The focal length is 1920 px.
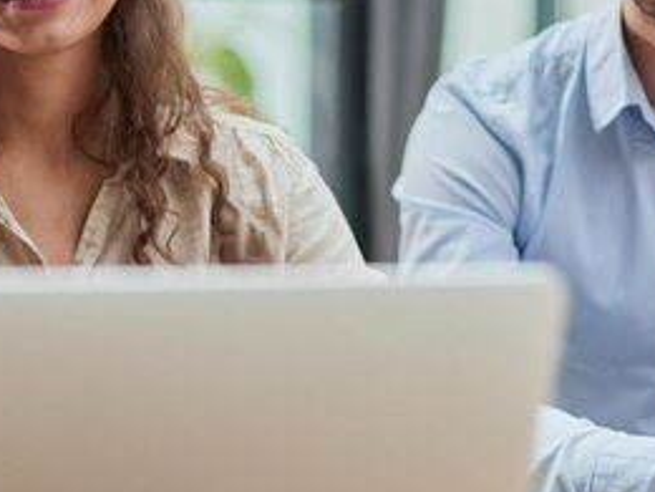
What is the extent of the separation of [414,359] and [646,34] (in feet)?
4.57

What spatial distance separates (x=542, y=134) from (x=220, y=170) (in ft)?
1.65

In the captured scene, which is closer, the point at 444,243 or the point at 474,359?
the point at 474,359

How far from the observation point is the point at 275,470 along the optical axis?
3.13 ft

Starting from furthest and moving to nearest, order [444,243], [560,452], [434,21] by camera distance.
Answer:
[434,21] > [444,243] > [560,452]

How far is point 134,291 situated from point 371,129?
142 inches

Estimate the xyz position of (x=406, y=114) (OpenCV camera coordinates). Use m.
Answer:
(0.19, -0.31, 4.48)

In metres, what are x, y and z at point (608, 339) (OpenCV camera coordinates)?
(0.33, 0.11, 2.23)

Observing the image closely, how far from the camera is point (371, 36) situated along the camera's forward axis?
4.47 m

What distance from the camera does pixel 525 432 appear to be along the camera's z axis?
0.99 metres

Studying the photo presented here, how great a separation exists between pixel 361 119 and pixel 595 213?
7.63ft

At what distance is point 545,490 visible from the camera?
1750mm

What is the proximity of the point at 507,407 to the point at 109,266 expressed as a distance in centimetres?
93

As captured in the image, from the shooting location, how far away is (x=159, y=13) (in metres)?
2.00

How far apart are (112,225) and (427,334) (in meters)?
0.97

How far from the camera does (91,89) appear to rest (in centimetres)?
195

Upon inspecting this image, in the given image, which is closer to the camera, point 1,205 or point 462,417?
point 462,417

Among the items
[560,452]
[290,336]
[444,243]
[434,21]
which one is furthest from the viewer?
[434,21]

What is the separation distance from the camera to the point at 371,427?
37.9 inches

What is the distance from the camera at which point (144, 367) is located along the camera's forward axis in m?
0.92

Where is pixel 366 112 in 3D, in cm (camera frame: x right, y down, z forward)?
(9, -32, 453)

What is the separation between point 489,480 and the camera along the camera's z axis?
3.25ft
